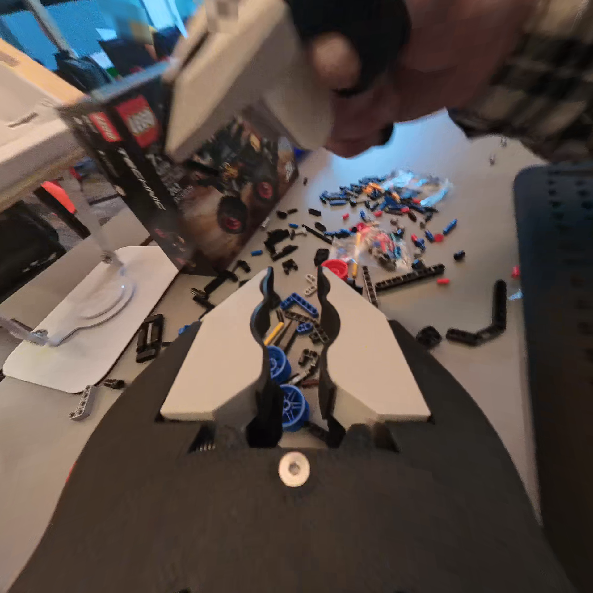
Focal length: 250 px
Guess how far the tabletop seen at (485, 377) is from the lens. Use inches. That's 7.4 inches.
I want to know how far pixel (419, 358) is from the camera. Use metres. Pixel (419, 358) sits about 0.078 metres away.
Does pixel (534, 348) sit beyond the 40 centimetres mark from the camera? No.
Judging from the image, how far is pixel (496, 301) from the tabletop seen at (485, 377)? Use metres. 0.070 metres
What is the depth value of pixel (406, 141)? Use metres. About 0.448 metres.
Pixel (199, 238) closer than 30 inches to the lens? Yes.
